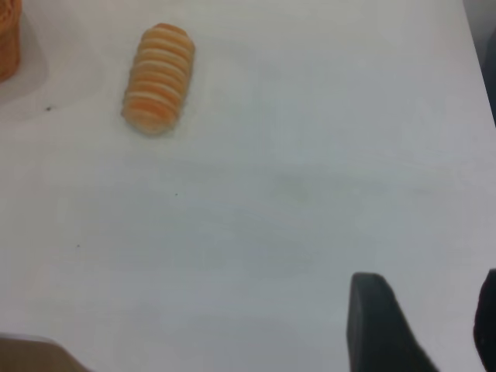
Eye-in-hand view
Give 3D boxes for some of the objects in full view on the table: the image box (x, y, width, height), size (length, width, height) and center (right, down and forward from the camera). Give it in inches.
bread roll: [122, 24, 73, 111], [5.4, 2.4, 1.6], [-3.8, -4.7, 21.1] in

